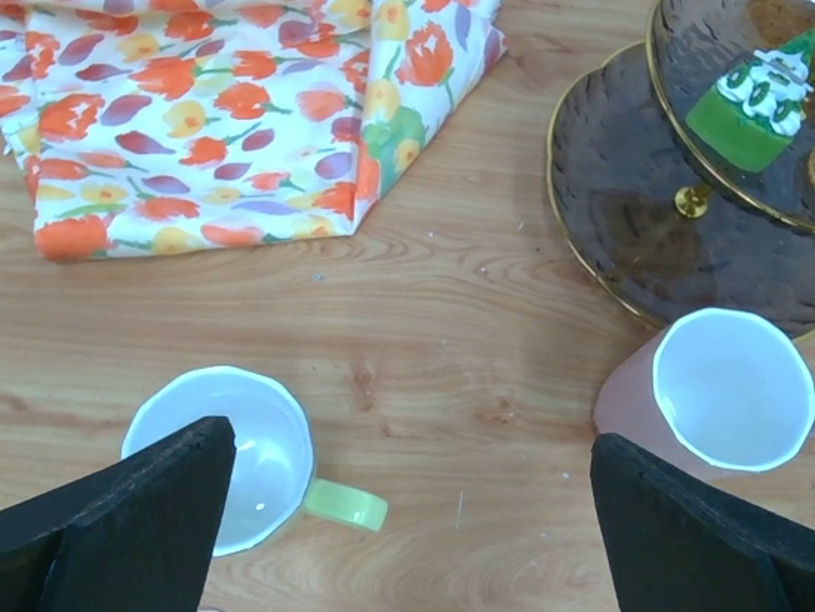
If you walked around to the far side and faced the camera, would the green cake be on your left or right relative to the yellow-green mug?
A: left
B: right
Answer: A
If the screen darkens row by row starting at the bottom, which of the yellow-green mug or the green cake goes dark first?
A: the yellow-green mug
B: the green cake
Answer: A
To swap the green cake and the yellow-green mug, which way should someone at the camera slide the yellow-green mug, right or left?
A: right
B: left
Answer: A
